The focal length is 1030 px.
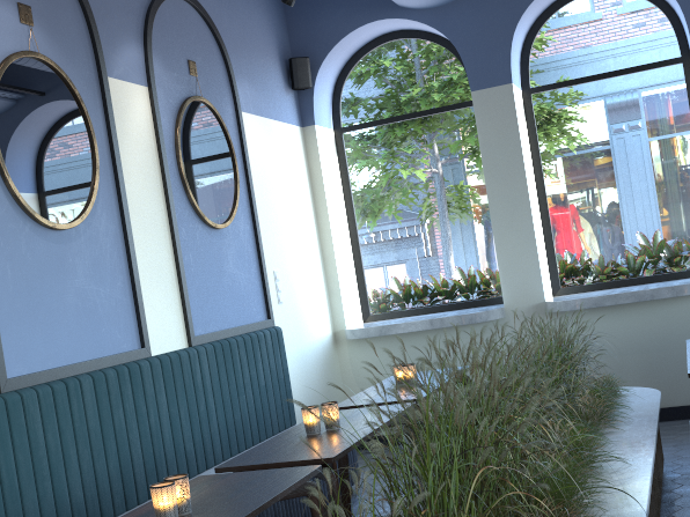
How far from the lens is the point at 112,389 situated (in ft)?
16.2

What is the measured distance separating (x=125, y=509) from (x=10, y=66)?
215 cm

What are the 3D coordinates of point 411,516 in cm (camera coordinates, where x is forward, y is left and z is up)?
(265, -17, -67)

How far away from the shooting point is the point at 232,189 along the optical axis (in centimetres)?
685

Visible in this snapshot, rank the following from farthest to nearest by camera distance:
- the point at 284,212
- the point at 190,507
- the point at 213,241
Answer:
the point at 284,212
the point at 213,241
the point at 190,507

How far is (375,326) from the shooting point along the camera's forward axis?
26.2ft

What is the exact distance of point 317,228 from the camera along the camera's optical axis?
331 inches

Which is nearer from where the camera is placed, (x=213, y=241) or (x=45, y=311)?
(x=45, y=311)

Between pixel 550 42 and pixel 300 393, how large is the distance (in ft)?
11.3

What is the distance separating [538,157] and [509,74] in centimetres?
79

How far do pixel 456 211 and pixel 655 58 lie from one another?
193 centimetres

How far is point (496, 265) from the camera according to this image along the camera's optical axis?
27.8 feet

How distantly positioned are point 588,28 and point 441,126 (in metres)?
1.38

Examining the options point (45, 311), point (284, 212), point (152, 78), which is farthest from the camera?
point (284, 212)

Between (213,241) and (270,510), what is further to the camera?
(213,241)

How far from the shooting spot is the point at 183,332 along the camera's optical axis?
590 cm

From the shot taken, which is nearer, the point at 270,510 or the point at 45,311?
the point at 45,311

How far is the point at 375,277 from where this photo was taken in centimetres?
880

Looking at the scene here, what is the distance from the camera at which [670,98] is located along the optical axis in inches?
316

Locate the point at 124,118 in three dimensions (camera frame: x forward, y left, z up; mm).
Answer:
(5644, 1214, 770)

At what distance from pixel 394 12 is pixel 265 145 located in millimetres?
1581

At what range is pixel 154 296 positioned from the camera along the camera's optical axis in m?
5.65

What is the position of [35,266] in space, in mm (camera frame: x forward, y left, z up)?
(4642, 1412, -37)
